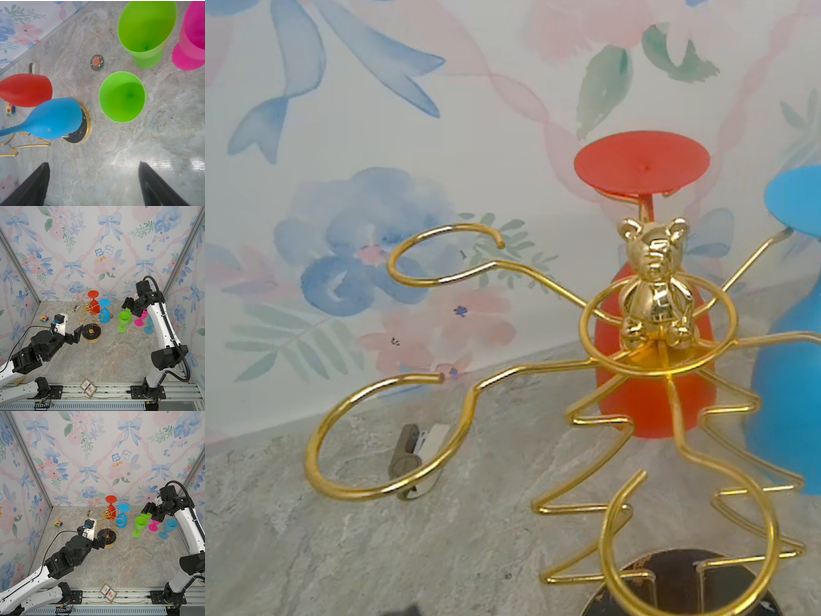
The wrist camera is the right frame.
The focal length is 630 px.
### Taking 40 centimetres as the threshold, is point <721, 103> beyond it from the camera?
Yes.

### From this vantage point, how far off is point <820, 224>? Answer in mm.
~274 millimetres.

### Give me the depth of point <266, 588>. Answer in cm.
~58 centimetres.

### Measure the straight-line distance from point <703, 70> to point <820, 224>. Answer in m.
~0.39 metres.

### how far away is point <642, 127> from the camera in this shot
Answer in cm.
~63 centimetres.

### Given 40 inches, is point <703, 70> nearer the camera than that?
Yes.

